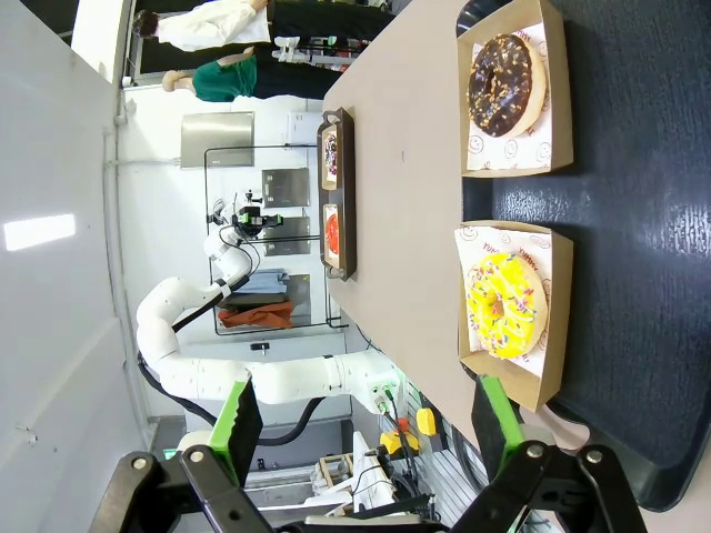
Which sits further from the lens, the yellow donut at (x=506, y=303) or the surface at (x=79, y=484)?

The surface at (x=79, y=484)

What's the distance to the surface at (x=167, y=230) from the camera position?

400.1 centimetres

